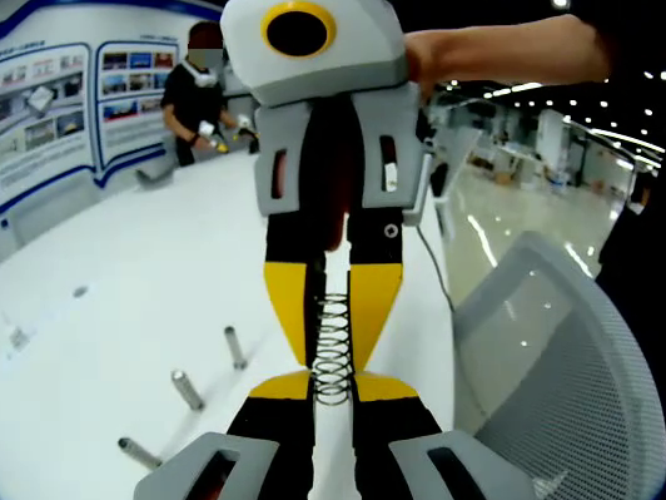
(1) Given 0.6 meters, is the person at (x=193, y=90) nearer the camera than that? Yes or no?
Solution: No.
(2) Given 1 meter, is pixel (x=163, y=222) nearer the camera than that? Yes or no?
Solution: Yes.
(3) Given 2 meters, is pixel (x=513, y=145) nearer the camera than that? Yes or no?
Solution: No.
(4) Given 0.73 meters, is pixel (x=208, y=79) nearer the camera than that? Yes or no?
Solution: No.
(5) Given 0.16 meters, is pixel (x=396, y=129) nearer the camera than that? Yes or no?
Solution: Yes.
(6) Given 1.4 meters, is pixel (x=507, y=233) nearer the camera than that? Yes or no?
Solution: No.
